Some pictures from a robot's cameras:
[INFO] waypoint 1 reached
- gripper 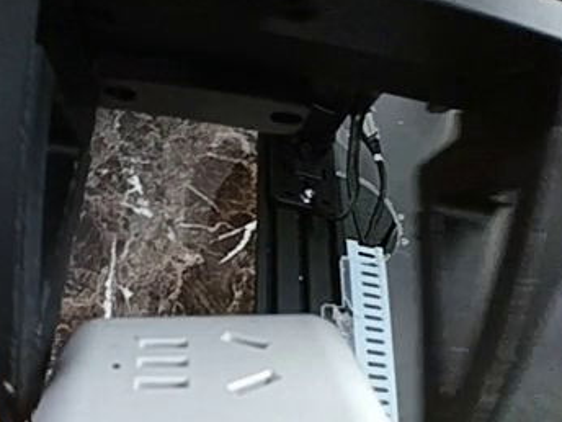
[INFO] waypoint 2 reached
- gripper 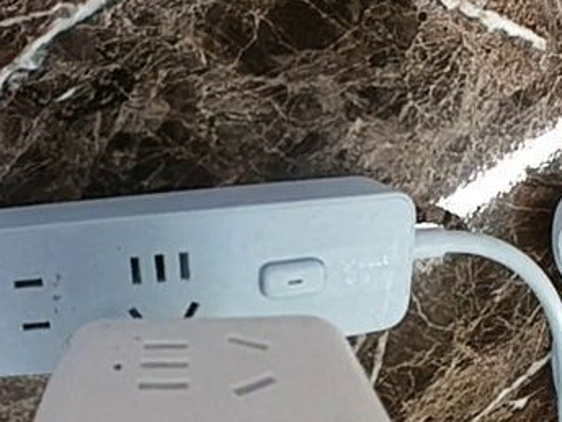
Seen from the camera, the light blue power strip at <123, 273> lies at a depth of 14.1 centimeters.
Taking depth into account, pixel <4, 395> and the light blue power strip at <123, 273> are 7.7 centimeters apart.
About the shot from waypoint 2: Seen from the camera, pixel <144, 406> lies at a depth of 7.7 centimeters.
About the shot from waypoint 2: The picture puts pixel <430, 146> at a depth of 18.6 centimeters.
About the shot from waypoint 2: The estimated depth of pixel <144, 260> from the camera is 14.1 centimeters.
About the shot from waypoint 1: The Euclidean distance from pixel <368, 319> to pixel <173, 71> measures 39.0 centimeters.
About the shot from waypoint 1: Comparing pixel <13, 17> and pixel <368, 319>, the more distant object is pixel <368, 319>.
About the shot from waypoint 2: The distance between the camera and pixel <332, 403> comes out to 8.1 centimeters.
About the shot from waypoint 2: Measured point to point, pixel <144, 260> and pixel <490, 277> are 13.8 centimeters apart.
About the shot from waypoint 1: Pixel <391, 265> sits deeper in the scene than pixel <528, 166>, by 43.3 centimeters.
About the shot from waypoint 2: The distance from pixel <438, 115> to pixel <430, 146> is 1.1 centimeters.
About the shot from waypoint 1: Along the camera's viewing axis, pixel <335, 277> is 49.2 centimeters out.
